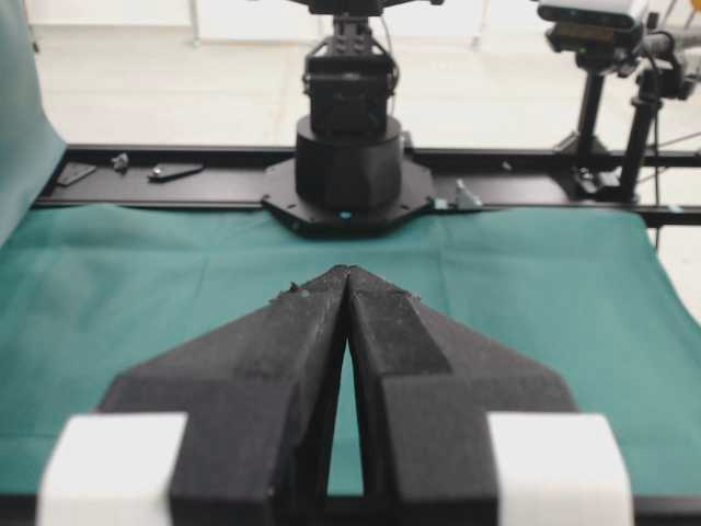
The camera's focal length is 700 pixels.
- From the camera's point of view, is point (x=391, y=147) or point (x=541, y=331) farther away?
- Comparing point (x=541, y=331) with point (x=391, y=147), the object at greater depth is point (x=391, y=147).
- Depth ordering question: point (x=450, y=217) in front of point (x=343, y=436) relative to the camera? Return a boolean.
- false
- Where along the depth axis is point (x=622, y=326), counting from the camera?
- Measured from the camera, point (x=622, y=326) is 59.7 cm away.
- Checking: how far is point (x=633, y=57) from point (x=622, y=326)?
- distance from point (x=633, y=57) to point (x=622, y=326) is roughly 28.6 cm
- Straight-line distance, point (x=450, y=217) to point (x=260, y=204)?
- Measured point to point, point (x=450, y=217) and point (x=260, y=204) are 20.6 cm apart.
